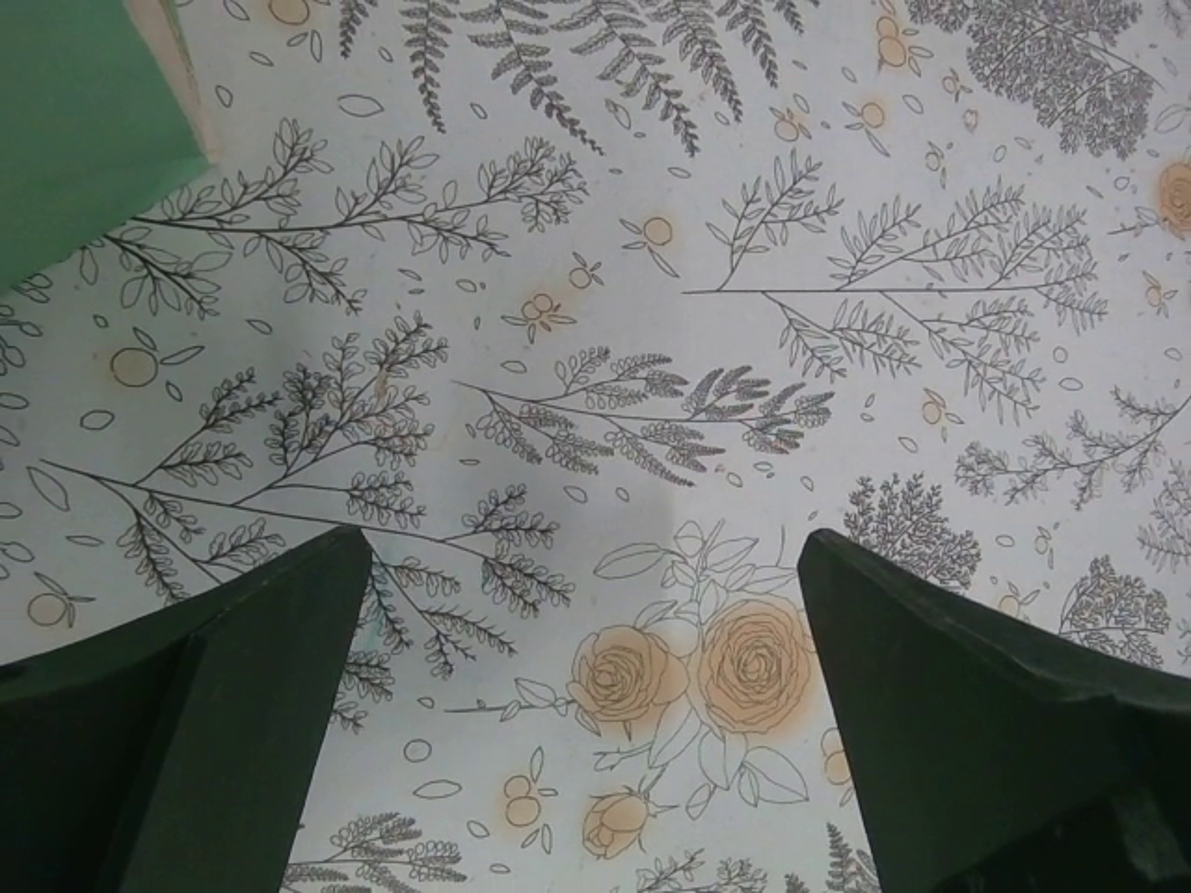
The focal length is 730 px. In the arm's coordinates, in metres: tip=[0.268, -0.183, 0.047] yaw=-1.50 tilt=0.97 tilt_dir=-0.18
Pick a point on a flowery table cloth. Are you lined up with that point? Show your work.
Flowery table cloth: pixel (588, 298)
Going straight down, the gripper lands at: (530, 535)
Gap right in the image ≈ 0.015 m
Gap up in the image ≈ 0.063 m
Image right, in the arm's axes = (cos(yaw), sin(yaw)) = (cos(-1.50), sin(-1.50)) = (0.071, -0.997)
Image up, in the arm's axes = (-sin(yaw), cos(yaw)) = (0.997, 0.071)
Move = gap right · image right + gap up · image up = 0.015 · (0.071, -0.997) + 0.063 · (0.997, 0.071) = (0.064, -0.010) m
New position = tip + move = (0.268, -0.183) + (0.064, -0.010) = (0.332, -0.193) m
Length of the move = √(0.064² + (-0.010)²) = 0.065 m
Lined up (within 0.02 m)? 0.065 ≥ 0.02, so no
